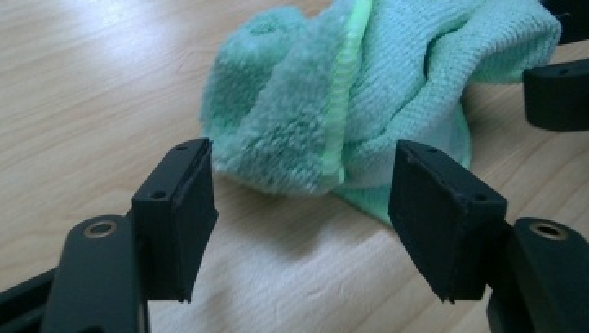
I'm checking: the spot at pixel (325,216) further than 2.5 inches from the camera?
Yep.
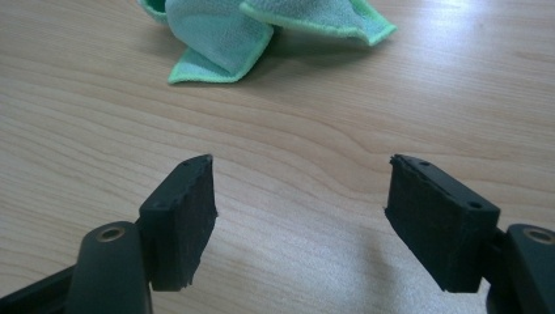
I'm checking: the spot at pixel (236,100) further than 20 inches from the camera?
Nope.
